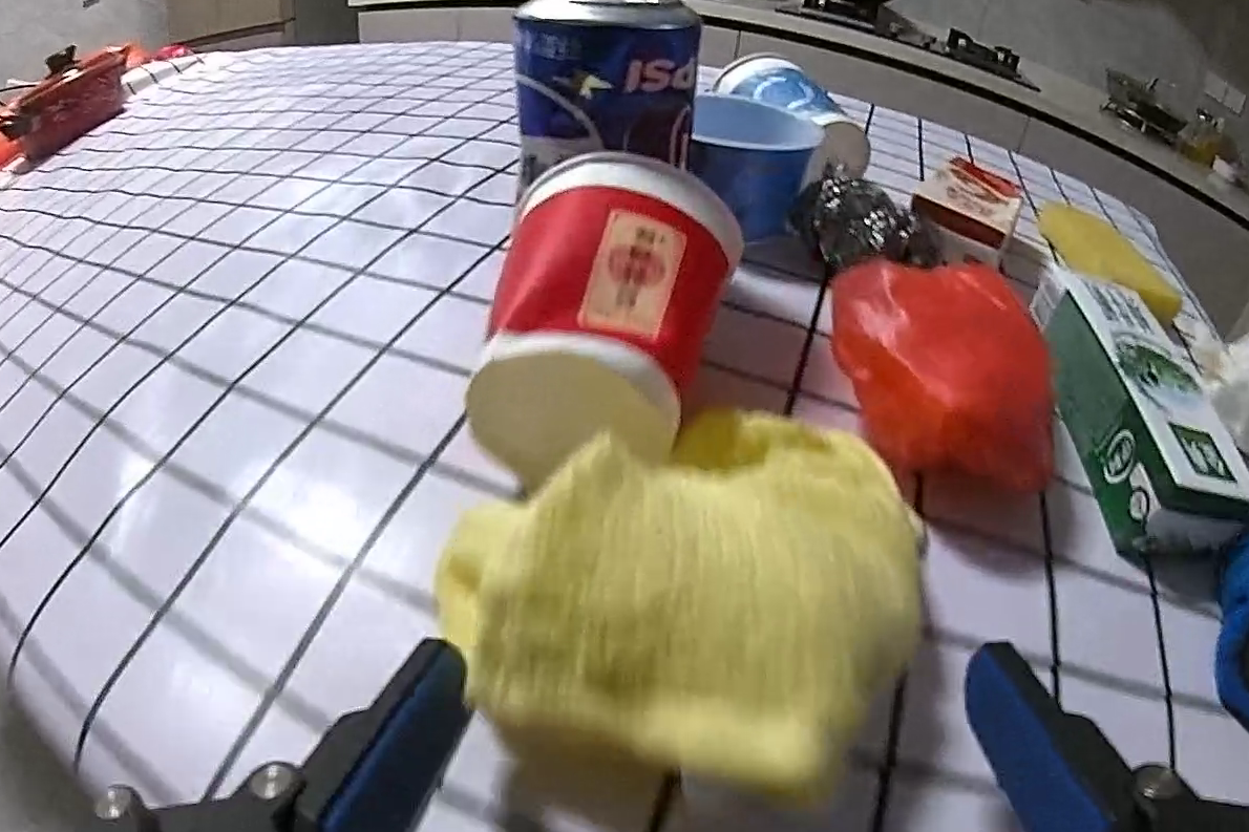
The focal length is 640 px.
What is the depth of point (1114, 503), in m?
0.188
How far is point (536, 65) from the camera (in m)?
0.169
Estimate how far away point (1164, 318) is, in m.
0.299
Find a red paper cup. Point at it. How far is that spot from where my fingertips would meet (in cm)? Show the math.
Where the fingertips would meet: pixel (709, 638), depth ≈ 13.1 cm
Red paper cup: pixel (621, 253), depth ≈ 15.2 cm
Ahead = object depth − fingertip depth = 15.2 − 13.1 = 2.1 cm
Right of the fingertips ≈ -2.2 cm
Down from the fingertips ≈ -8.9 cm
Straight-line distance = √(ahead² + right² + down²) = √(2.1² + (-2.2)² + (-8.9)²) = 9.4 cm
